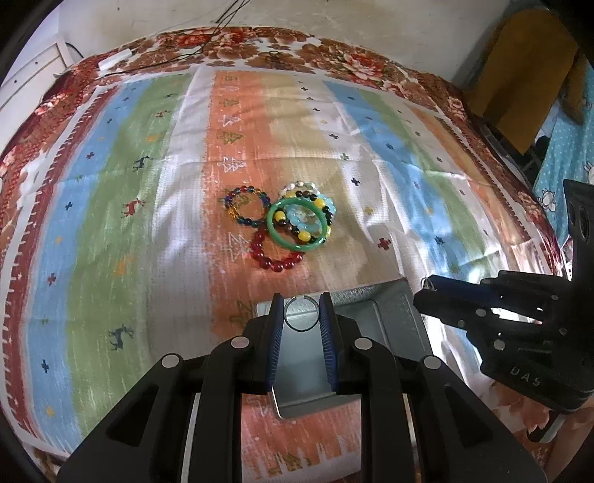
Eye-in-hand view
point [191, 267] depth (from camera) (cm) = 22.2
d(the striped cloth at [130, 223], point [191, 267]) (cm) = 10.6
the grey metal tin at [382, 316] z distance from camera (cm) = 22.7
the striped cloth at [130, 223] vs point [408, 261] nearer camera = striped cloth at [130, 223]
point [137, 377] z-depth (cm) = 14.8
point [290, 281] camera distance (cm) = 24.6
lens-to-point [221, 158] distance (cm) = 31.2
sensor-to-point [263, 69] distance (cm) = 51.9
